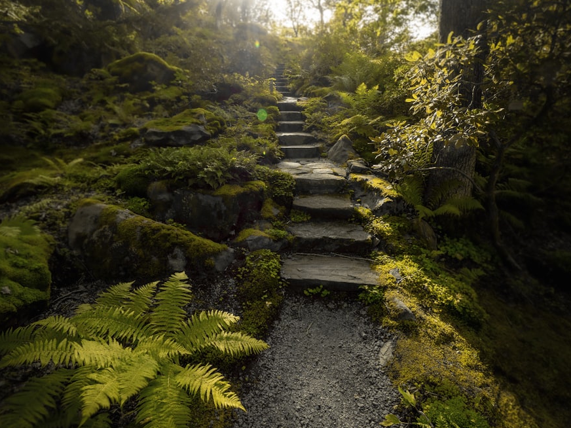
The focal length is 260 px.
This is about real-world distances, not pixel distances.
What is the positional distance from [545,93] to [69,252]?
20.6 feet

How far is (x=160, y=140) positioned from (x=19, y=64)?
5.82 m

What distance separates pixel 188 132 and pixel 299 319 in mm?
4848

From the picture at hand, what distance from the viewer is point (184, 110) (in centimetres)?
762

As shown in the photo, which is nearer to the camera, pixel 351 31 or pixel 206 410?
pixel 206 410

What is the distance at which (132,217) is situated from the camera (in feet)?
12.2

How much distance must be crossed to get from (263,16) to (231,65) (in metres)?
16.8

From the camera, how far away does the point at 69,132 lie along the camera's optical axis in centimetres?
615

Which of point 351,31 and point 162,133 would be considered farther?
point 351,31

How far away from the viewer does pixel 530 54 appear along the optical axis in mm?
3032

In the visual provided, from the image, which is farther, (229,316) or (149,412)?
(229,316)

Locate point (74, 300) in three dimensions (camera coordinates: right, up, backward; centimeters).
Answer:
(-254, -104, -303)

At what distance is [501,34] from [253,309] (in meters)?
4.37

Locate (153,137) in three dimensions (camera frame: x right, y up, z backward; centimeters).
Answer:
(-301, 174, -582)

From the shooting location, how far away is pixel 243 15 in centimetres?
1840

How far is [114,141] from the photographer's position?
20.8 ft

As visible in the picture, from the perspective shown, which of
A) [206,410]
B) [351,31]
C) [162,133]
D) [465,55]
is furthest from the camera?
[351,31]

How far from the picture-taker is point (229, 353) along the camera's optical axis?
261 centimetres

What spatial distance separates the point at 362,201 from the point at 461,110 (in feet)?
6.92

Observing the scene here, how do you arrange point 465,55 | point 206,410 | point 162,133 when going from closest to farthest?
point 206,410 < point 465,55 < point 162,133

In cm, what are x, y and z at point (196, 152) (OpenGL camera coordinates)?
(-161, 110, -465)

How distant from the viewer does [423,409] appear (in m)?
2.34

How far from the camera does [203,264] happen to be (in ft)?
11.7
